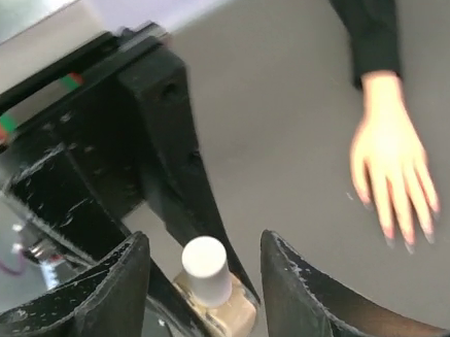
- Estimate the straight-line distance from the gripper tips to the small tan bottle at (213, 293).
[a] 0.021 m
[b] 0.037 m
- [a] 0.021 m
